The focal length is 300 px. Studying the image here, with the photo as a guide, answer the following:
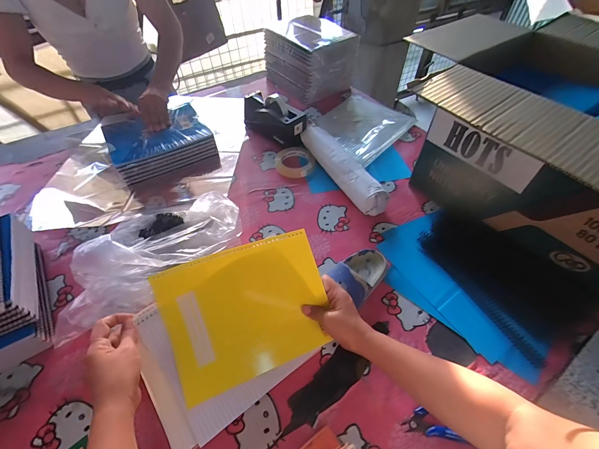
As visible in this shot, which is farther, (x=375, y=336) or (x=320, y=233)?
(x=320, y=233)

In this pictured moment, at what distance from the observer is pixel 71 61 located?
95.3 cm

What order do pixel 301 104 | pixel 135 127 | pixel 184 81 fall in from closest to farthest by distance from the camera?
pixel 135 127
pixel 301 104
pixel 184 81

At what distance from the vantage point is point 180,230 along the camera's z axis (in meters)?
0.521

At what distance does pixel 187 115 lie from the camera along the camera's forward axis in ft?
2.874

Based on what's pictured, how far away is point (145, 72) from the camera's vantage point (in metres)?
1.063

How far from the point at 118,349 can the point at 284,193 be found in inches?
19.10

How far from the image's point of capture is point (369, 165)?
82.3 cm

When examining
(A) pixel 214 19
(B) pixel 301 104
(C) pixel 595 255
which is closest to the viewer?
(C) pixel 595 255

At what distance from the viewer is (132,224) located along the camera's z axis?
61.7 centimetres

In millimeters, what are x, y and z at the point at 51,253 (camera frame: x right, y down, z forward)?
(-523, 62, 626)

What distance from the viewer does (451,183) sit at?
0.652m

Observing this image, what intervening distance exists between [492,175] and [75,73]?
49.82 inches

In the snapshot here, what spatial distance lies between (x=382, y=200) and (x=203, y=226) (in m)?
0.387

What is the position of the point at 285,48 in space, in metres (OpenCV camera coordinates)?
(-0.046, -0.589, 0.994)

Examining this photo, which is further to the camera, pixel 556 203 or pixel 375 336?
pixel 556 203

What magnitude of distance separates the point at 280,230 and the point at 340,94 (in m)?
0.711

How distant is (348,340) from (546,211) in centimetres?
42.3

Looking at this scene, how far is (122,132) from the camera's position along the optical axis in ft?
2.713

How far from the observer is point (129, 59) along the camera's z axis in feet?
3.197

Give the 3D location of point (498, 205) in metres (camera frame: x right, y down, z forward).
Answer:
(0.397, -0.037, 0.592)

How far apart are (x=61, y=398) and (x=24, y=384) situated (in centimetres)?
6.9

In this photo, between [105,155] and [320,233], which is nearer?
[320,233]
